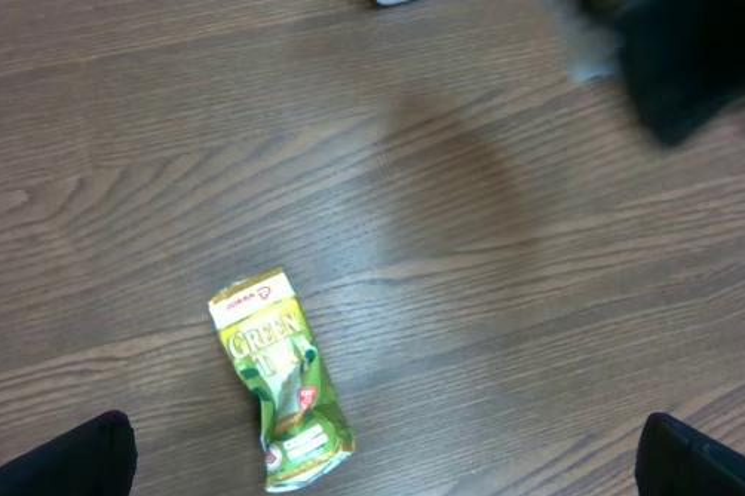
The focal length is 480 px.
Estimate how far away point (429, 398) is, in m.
0.353
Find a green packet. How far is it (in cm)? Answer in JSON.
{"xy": [256, 312], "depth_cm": 30.2}
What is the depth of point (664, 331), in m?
0.385
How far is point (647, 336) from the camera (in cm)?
38.2
